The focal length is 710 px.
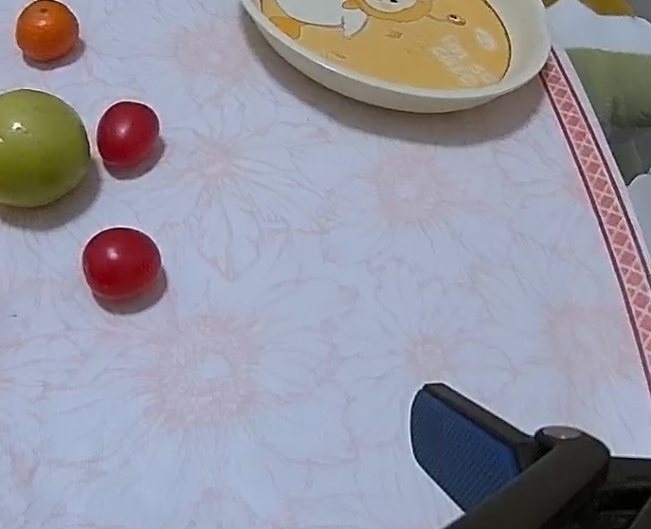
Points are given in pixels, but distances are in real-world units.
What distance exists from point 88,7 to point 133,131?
13.3 cm

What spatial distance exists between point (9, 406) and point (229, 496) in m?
0.096

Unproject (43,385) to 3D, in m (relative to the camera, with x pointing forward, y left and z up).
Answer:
(0.269, 0.113, -0.051)

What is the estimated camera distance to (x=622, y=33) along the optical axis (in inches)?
25.34

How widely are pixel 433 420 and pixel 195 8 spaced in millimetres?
353

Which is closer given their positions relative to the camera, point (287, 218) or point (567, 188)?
point (287, 218)

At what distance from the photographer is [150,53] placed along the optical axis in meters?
0.385

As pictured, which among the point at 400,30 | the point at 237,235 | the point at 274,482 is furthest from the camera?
the point at 400,30

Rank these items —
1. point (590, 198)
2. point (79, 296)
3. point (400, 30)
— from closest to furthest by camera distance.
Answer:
point (79, 296) → point (590, 198) → point (400, 30)

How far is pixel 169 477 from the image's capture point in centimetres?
26.1

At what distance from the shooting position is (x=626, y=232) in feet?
1.176

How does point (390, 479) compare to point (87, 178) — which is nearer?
point (390, 479)

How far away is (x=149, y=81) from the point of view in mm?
374

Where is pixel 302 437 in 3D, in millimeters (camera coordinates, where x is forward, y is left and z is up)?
(281, 8, -70)

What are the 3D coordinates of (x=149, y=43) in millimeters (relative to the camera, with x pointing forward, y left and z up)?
(391, 100, 130)

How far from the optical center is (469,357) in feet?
1.037

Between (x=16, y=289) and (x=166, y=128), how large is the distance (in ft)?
0.390

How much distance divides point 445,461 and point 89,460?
6.90 inches

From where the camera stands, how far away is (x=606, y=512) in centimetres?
9.0

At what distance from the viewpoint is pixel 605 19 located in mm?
645

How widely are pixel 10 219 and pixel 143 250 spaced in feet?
0.247

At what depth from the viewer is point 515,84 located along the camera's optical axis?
374 mm

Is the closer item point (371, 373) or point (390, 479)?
point (390, 479)
